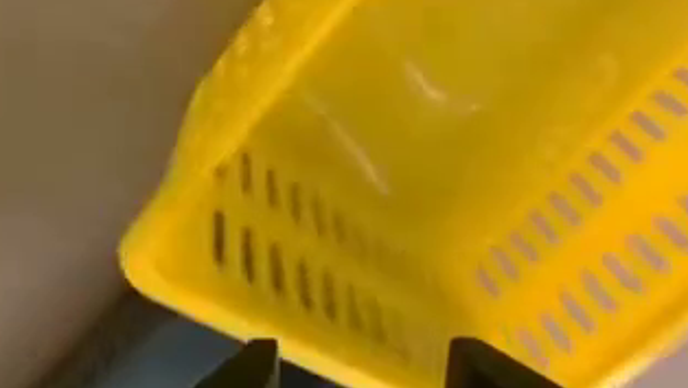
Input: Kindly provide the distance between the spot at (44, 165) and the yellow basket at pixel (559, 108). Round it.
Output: 13 cm
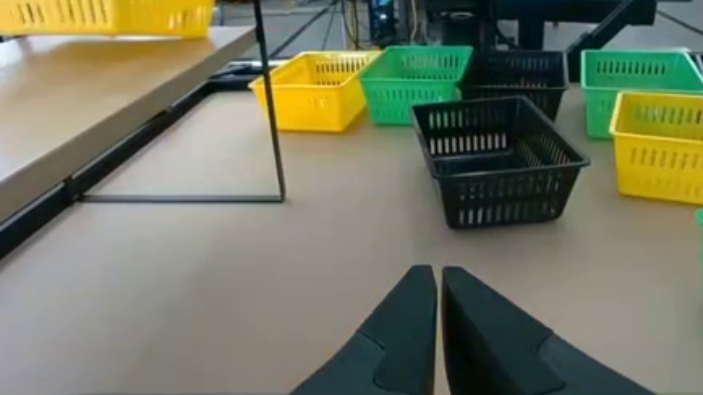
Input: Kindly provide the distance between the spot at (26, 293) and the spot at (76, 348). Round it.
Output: 8 cm
